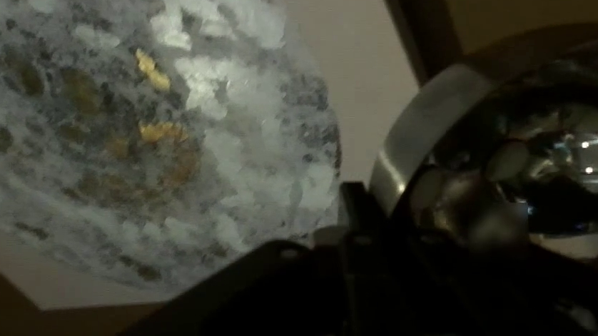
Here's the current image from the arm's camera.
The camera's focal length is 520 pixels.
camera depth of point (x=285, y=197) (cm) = 63.2
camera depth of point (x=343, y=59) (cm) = 48.4
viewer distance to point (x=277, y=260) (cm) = 11.5
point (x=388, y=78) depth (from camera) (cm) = 48.7
